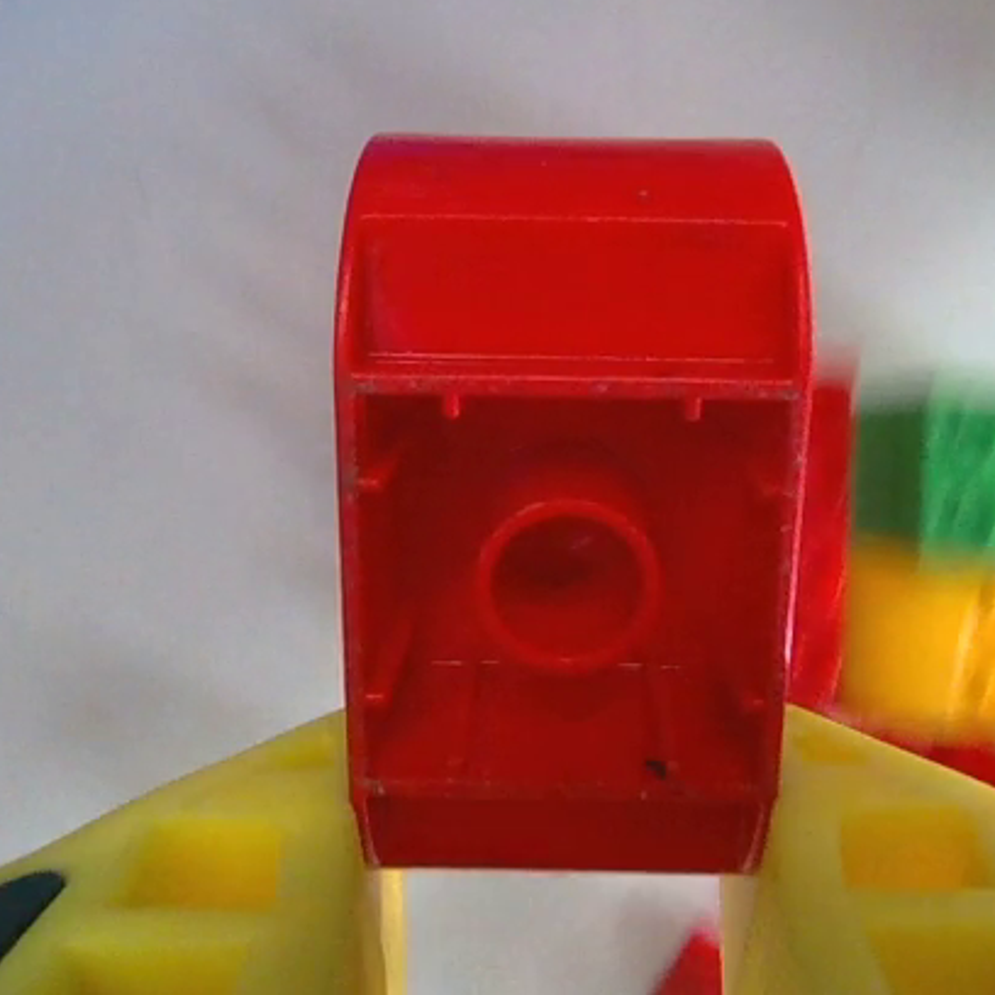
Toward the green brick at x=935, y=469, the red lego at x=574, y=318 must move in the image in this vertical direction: down.
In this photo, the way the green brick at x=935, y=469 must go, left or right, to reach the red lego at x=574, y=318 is left.
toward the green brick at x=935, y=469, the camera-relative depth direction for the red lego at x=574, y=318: farther
